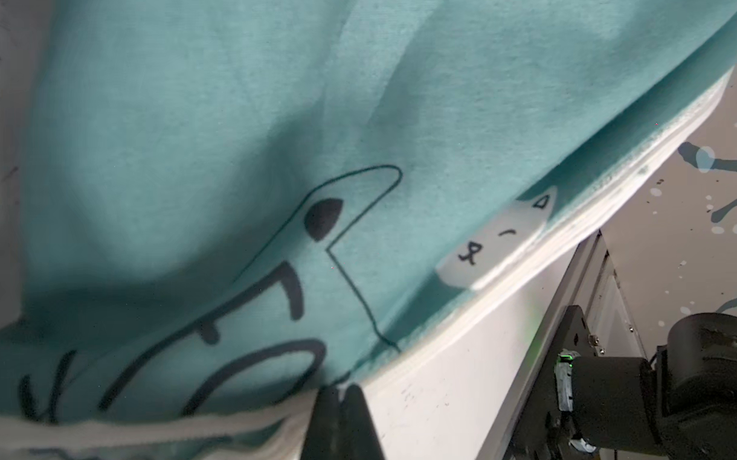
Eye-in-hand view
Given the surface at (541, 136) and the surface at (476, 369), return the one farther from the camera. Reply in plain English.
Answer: Depth comparison of the surface at (541, 136) and the surface at (476, 369): the farther is the surface at (476, 369).
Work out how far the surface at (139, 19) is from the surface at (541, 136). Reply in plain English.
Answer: As the crow flies, the surface at (139, 19) to the surface at (541, 136) is 4.2 in.
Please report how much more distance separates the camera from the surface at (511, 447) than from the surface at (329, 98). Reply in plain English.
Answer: The difference in camera distance, the surface at (511, 447) minus the surface at (329, 98), is 8.0 in.
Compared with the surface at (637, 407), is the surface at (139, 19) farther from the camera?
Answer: no
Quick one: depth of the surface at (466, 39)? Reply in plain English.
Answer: The surface at (466, 39) is at a depth of 4.3 in.
